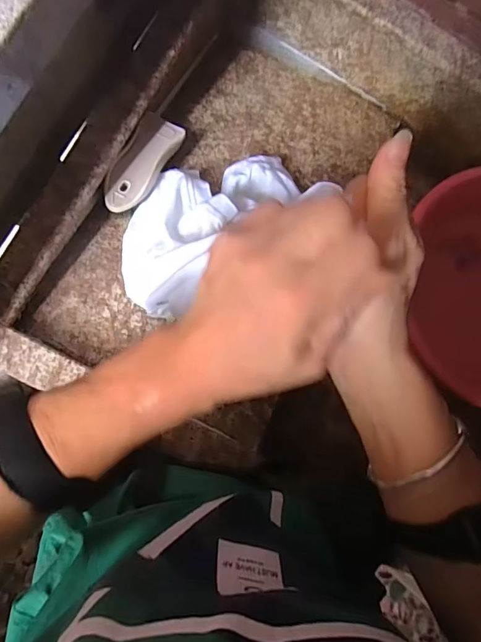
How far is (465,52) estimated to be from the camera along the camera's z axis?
0.538 metres

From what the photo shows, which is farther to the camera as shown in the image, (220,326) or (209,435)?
(209,435)

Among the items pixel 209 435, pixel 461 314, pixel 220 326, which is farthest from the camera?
pixel 461 314

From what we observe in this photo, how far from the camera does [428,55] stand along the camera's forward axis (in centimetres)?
53.4

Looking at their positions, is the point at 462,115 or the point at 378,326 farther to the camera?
the point at 462,115

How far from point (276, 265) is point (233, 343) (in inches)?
1.61

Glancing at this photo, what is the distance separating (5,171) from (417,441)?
0.469 meters

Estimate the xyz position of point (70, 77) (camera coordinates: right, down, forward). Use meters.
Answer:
(-0.186, -0.267, 0.480)

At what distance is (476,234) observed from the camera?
693 mm

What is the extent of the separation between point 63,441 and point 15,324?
0.922 ft

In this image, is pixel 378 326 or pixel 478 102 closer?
pixel 378 326

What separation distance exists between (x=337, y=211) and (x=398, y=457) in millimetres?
139

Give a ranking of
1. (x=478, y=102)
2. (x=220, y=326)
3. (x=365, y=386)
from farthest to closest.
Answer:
1. (x=478, y=102)
2. (x=365, y=386)
3. (x=220, y=326)

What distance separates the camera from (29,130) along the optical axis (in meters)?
0.470

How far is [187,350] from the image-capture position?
0.692 feet

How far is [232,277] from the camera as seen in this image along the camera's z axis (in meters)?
0.195

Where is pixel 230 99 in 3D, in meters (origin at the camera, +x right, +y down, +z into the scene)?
(-0.014, -0.307, 0.608)

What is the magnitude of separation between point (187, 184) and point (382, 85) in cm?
35.2

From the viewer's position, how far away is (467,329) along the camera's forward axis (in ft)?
2.297

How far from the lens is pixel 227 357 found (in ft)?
0.660

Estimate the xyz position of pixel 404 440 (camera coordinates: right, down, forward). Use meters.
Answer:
(0.087, 0.064, 0.233)

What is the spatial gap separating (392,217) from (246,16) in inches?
21.73

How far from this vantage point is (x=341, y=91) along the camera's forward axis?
663mm
